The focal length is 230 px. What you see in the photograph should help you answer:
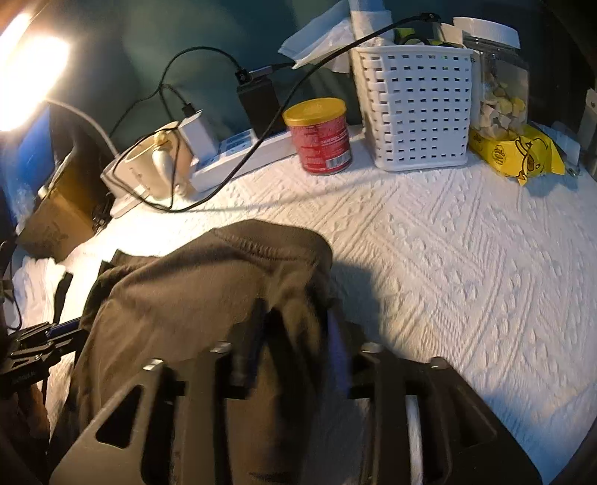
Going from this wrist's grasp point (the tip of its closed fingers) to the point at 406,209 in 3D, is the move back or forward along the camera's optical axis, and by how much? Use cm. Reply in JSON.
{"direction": "forward", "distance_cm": 3.0}

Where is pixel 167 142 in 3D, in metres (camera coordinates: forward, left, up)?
(0.214, 0.146, 0.116)

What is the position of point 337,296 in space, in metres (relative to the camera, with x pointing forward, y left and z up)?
(0.138, -0.026, -0.032)

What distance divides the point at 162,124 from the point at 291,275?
331 mm

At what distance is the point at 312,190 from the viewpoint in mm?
203

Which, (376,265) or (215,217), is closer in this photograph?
(376,265)

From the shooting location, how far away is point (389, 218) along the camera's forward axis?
0.159 metres

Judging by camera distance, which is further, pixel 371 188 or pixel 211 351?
pixel 371 188

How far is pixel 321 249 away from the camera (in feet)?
0.446

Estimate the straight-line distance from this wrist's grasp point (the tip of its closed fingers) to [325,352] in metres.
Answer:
0.032

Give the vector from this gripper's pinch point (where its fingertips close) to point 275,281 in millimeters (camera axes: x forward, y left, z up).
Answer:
(5, 13, 14)

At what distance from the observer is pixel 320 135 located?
180 millimetres

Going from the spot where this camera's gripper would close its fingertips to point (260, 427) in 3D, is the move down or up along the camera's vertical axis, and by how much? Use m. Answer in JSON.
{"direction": "down", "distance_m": 0.052}

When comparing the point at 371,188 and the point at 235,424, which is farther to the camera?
the point at 371,188

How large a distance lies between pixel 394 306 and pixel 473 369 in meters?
0.064

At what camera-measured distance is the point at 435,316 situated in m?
0.109

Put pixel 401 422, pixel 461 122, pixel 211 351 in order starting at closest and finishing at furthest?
pixel 401 422
pixel 211 351
pixel 461 122

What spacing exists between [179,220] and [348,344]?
23.0 centimetres

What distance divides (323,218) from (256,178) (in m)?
0.103

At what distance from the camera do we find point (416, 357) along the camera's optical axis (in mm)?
100

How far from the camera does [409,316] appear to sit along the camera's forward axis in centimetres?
11.5

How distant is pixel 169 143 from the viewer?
0.216 meters

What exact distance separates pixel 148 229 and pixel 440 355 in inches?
12.52

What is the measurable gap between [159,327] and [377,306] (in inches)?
6.06

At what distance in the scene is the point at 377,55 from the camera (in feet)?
0.358

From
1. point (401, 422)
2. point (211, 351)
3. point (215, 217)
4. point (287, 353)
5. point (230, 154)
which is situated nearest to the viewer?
point (401, 422)

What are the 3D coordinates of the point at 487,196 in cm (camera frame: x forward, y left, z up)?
(13.9, -16.0, 4.0)
